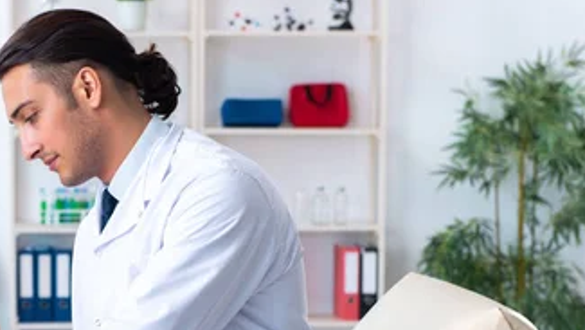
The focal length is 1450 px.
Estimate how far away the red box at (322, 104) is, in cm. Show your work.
Edges: (287, 104), (349, 104)
Actual size ≈ 22.4 cm
Apparent size = 349 - 287 = 62 px
Depth = focal length × actual size / apparent size = 1450 × 22.4 / 62 = 523.9 cm
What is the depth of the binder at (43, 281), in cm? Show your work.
Edges: (44, 249), (44, 322)
Actual size ≈ 26.1 cm
Apparent size = 322 - 249 = 73 px
Depth = focal length × actual size / apparent size = 1450 × 26.1 / 73 = 518.4 cm
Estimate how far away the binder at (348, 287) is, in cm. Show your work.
Edges: (347, 244), (347, 321)
Actual size ≈ 27.7 cm
Apparent size = 321 - 244 = 77 px
Depth = focal length × actual size / apparent size = 1450 × 27.7 / 77 = 521.6 cm
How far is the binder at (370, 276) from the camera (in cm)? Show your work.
Edges: (365, 246), (364, 316)
Actual size ≈ 25.3 cm
Apparent size = √((365 - 364)² + (316 - 246)²) = 70 px
Depth = focal length × actual size / apparent size = 1450 × 25.3 / 70 = 524.1 cm
